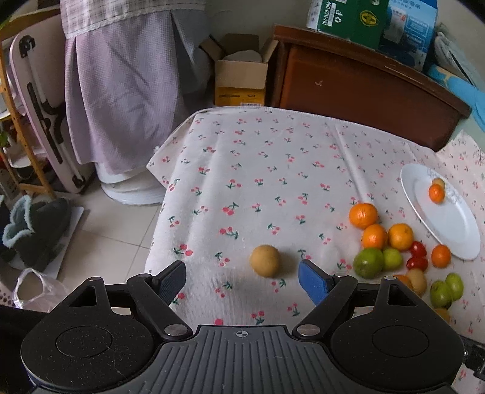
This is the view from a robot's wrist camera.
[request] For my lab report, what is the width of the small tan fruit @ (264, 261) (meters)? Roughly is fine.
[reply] 0.03 m.
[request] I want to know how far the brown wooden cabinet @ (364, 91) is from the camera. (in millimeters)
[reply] 343 mm.
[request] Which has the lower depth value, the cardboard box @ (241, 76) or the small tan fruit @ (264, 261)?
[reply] The small tan fruit.
